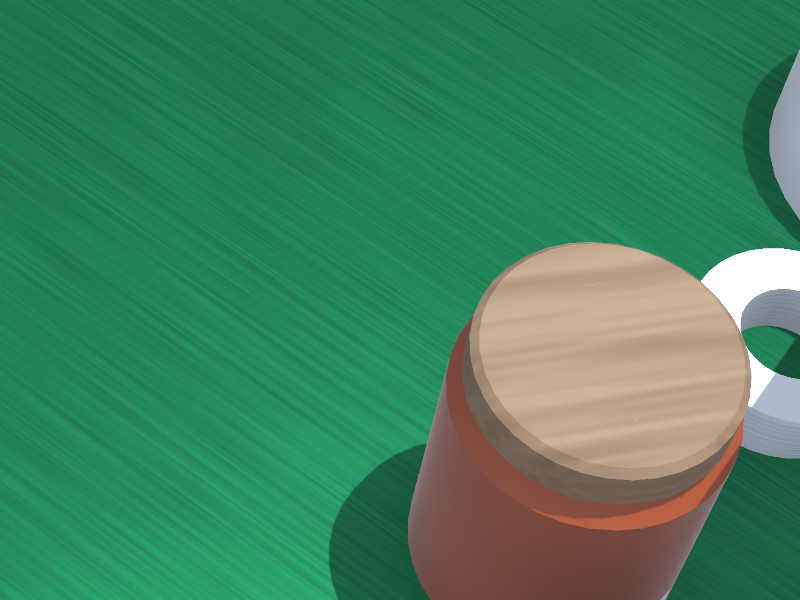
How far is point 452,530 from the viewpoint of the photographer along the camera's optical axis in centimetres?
50.7

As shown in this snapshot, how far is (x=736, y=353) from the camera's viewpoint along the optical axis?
1.587 ft

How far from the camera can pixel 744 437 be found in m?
0.583

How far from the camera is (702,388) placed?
0.476 m

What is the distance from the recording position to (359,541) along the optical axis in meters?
0.552

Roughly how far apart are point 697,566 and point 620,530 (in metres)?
0.094

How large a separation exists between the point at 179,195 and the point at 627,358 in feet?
0.613

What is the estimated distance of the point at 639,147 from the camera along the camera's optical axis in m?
0.649

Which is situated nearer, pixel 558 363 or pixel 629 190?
pixel 558 363

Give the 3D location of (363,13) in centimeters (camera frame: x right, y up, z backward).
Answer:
(-1.2, 9.5, -66.8)

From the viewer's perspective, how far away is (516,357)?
0.475 metres

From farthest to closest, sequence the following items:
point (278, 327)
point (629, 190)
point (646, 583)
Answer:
point (629, 190) > point (278, 327) > point (646, 583)

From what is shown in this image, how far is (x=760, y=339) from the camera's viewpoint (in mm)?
610

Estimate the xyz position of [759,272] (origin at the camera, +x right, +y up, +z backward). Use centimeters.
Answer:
(10.7, 0.8, -60.1)

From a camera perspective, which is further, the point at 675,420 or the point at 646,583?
the point at 646,583

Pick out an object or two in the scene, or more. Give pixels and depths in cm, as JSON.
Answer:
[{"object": "jar", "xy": [579, 431], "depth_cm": 46.5}]

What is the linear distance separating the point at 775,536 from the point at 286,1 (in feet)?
0.783

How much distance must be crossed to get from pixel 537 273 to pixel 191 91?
188mm
